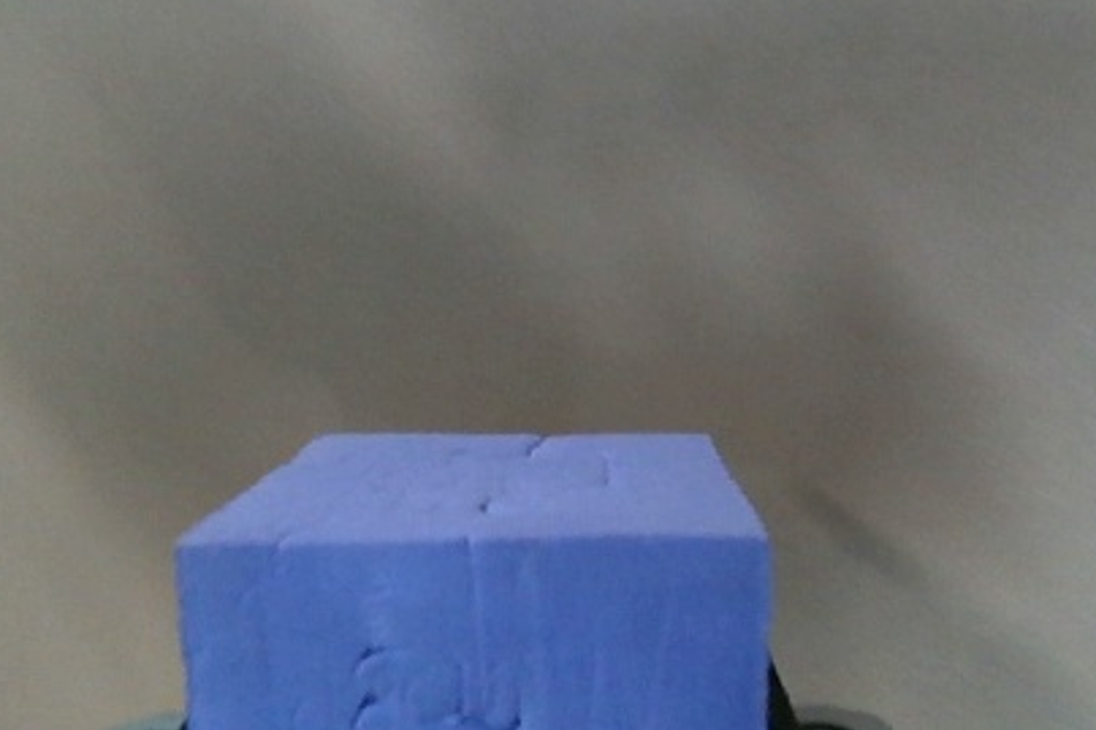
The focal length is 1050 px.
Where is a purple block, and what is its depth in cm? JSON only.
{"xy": [478, 658], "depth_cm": 10.1}
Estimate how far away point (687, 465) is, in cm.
13.3
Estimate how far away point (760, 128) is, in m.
0.187
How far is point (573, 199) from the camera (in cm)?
20.2
